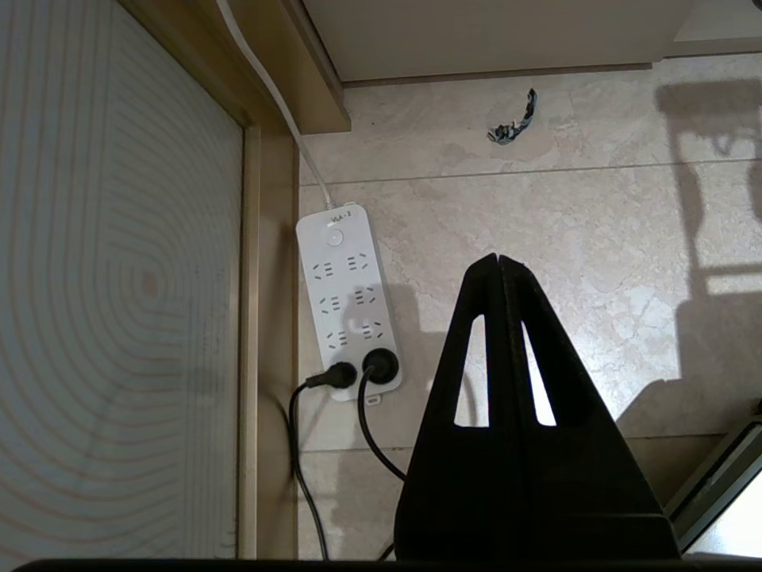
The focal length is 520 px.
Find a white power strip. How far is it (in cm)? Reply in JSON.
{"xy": [342, 267], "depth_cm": 59.2}
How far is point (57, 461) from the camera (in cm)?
28.5
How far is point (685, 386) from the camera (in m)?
0.590
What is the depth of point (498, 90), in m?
0.642
